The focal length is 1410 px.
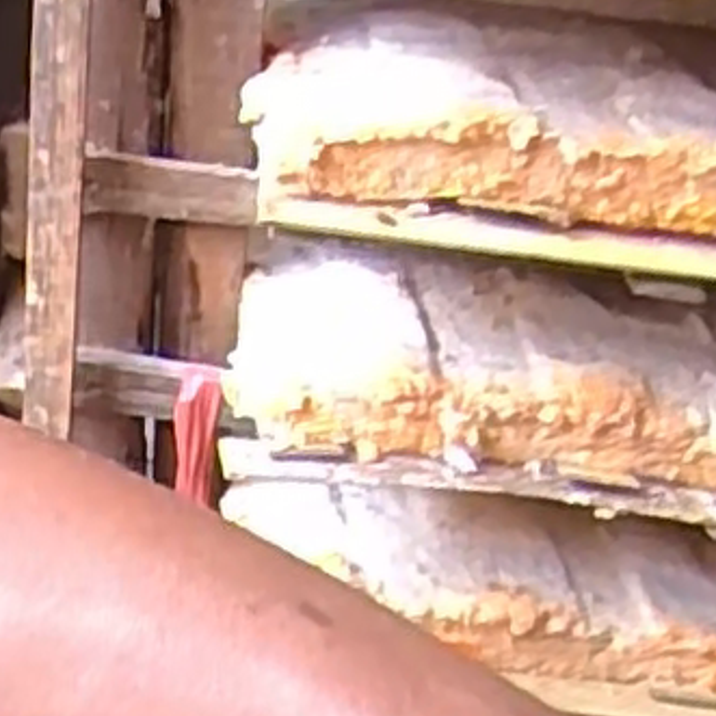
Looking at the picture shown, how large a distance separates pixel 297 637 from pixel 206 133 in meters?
0.291

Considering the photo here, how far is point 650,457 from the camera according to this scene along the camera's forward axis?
0.466m

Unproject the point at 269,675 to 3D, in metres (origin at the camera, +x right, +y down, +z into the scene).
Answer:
(-0.015, 0.054, 0.237)

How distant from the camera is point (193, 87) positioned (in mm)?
494

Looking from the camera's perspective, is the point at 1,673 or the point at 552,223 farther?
the point at 552,223

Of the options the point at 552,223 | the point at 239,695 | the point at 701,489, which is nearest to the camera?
the point at 239,695

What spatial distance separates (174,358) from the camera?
0.532m

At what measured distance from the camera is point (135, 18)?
1.586 ft

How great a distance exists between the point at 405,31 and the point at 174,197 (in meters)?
0.104

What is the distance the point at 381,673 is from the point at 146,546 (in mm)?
48

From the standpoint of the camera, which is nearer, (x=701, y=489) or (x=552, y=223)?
(x=552, y=223)

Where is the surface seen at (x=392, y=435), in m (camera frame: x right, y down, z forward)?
(0.011, 0.025, 0.456)

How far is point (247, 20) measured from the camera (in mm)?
483

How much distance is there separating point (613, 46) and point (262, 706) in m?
0.328

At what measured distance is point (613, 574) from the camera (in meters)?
0.528

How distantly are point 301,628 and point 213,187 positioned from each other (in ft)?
0.908

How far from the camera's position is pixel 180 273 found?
52.5 centimetres

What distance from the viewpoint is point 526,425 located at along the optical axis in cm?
45.5

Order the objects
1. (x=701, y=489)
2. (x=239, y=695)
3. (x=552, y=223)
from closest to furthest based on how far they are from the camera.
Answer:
(x=239, y=695) → (x=552, y=223) → (x=701, y=489)

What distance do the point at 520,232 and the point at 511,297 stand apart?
0.344 feet

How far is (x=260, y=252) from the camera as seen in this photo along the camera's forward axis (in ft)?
1.778

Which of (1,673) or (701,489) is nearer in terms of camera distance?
(1,673)

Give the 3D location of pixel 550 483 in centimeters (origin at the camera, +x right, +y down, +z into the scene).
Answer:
(6.2, 4.1, 45.6)
